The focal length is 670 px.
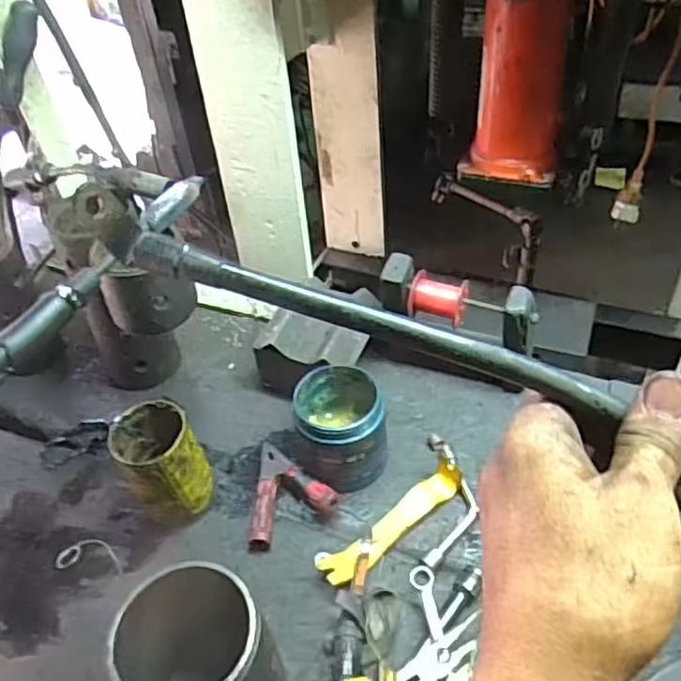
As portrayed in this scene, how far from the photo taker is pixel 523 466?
0.245 meters

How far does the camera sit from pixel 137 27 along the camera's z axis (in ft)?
6.746

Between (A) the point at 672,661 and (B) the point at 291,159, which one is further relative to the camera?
(B) the point at 291,159

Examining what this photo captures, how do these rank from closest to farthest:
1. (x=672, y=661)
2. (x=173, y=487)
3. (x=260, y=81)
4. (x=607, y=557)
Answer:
(x=607, y=557)
(x=672, y=661)
(x=173, y=487)
(x=260, y=81)

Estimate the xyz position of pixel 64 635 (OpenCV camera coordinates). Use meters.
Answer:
(-0.260, 0.278, 0.629)

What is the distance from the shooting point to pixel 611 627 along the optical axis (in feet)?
0.672

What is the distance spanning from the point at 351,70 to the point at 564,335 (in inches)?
22.17

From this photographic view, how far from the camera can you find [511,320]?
683mm

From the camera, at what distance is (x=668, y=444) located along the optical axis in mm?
244

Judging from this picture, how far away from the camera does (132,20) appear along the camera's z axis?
6.669 ft

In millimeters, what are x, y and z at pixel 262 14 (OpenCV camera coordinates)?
(-91, -380, 779)

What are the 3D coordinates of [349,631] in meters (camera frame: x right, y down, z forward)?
(0.008, 0.249, 0.572)

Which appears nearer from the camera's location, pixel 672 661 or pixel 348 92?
pixel 672 661

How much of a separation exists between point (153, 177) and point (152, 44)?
1624 mm

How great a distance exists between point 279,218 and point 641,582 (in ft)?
2.794

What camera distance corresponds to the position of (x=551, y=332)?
1.047 m

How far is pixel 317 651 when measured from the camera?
0.589 m

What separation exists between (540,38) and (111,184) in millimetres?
538

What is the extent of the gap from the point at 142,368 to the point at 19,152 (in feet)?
0.941

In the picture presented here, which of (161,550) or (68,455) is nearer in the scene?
(161,550)

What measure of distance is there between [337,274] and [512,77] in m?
0.644

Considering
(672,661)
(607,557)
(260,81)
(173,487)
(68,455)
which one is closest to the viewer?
(607,557)

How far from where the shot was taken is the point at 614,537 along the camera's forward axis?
21.6cm
